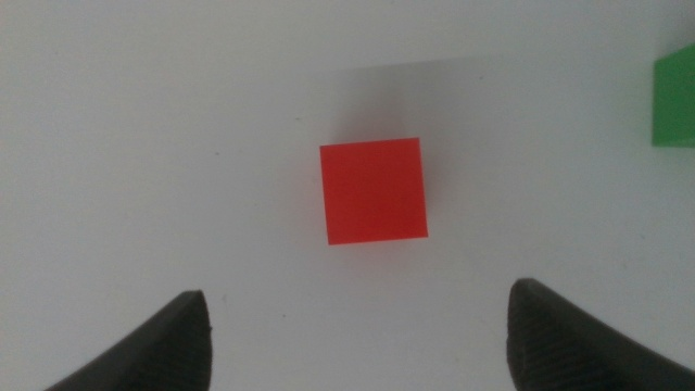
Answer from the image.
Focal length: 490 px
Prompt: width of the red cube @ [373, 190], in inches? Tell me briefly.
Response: The width of the red cube @ [373, 190] is 2 in.

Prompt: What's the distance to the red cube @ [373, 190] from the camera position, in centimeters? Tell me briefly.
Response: The z-distance from the camera to the red cube @ [373, 190] is 24 cm.

